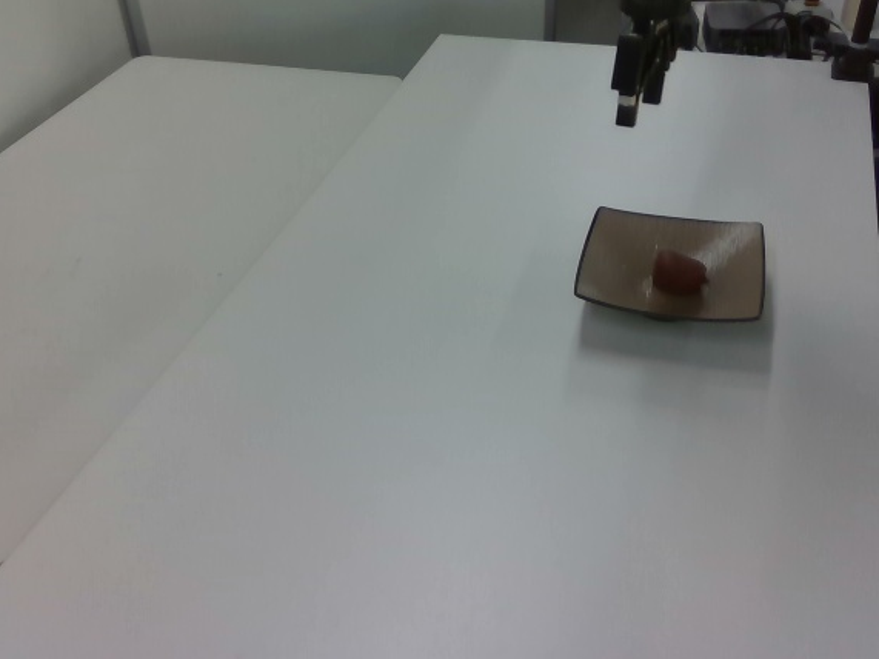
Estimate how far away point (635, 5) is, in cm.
98.9
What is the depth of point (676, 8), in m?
0.98
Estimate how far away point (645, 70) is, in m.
1.01
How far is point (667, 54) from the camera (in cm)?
105.2
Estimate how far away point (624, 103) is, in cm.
102.1
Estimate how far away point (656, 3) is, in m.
0.98
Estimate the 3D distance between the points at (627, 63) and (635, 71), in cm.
1.1
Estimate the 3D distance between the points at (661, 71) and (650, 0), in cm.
12.5
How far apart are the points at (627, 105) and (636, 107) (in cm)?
1.0
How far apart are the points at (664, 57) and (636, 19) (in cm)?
8.6
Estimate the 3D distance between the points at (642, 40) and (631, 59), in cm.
2.5
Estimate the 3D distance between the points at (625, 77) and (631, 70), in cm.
3.5
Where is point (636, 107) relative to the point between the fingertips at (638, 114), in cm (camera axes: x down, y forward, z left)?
0.2, -5.4, 1.6
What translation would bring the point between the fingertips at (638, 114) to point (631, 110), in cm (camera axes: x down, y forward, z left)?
0.5, -5.5, 2.1
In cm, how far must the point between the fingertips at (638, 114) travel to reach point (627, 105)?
6.0
